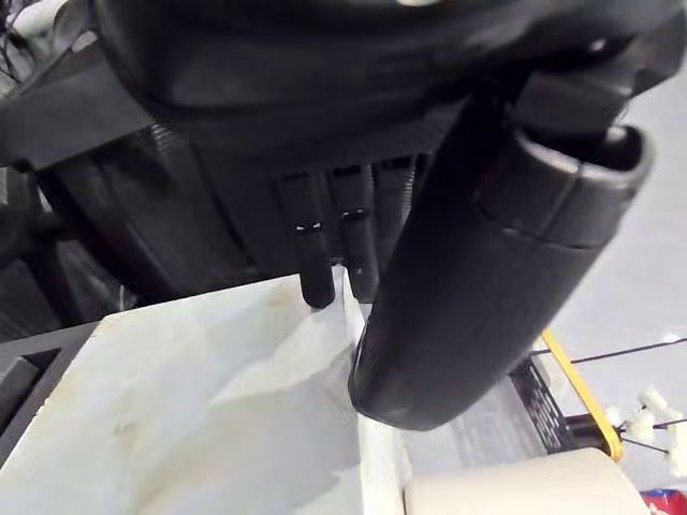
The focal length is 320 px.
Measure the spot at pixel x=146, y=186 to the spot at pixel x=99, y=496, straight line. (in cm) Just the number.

40.9

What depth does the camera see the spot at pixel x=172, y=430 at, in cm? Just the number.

12.2

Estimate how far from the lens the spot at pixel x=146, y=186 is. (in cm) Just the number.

42.9

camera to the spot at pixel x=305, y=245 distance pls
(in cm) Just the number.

13.3

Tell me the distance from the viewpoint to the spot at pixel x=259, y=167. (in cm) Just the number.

7.5

